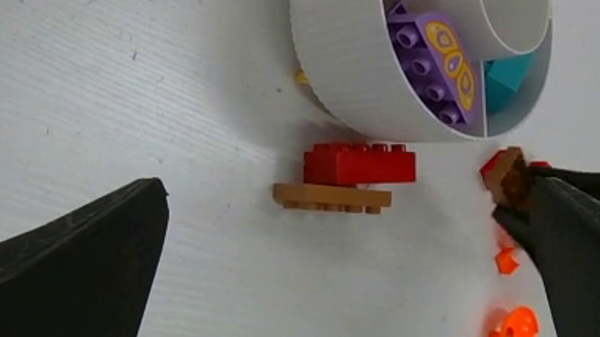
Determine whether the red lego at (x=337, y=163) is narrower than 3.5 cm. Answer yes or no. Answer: yes
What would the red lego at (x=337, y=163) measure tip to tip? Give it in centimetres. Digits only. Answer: 7.0
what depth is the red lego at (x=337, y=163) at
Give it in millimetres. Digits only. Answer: 339
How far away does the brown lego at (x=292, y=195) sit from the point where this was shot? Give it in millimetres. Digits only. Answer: 333
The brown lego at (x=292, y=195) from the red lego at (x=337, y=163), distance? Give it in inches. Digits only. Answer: 1.2
